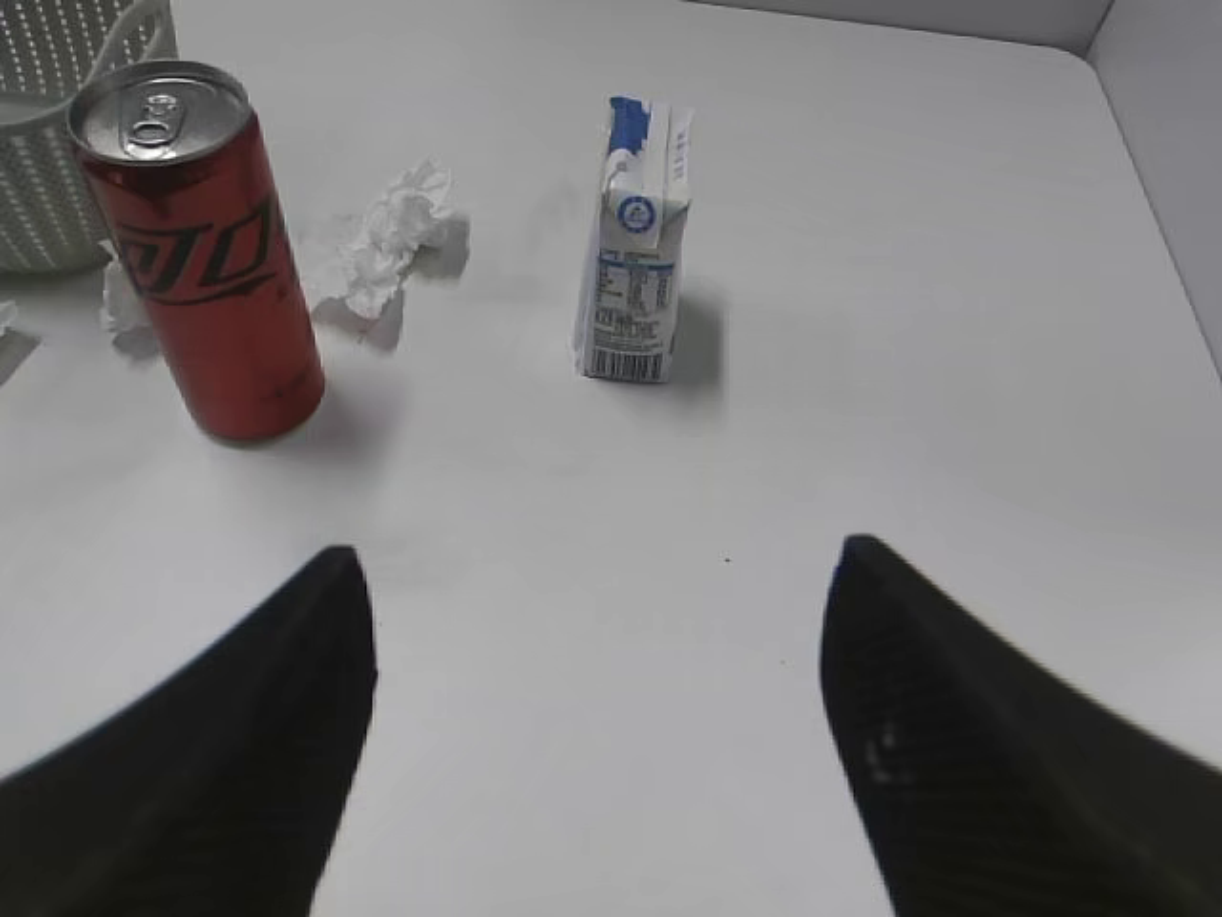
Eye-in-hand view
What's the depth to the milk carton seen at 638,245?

The camera is 35.8 centimetres from the milk carton seen at 638,245.

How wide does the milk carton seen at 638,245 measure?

roughly 3.4 centimetres

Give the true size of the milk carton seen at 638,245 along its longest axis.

Estimated 11.7 centimetres.

